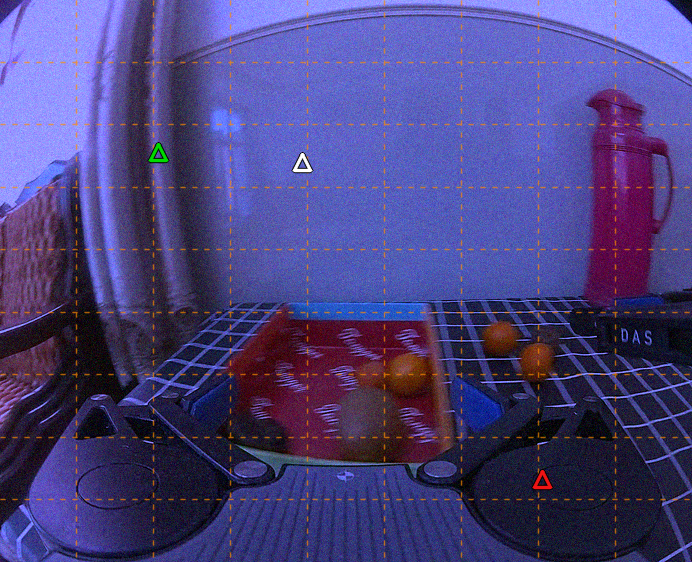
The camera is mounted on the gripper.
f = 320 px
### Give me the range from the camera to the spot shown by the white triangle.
~0.538 m.

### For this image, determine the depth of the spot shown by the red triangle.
~0.050 m.

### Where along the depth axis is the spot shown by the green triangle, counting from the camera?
~0.481 m.

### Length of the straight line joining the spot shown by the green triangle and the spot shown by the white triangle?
~0.279 m.

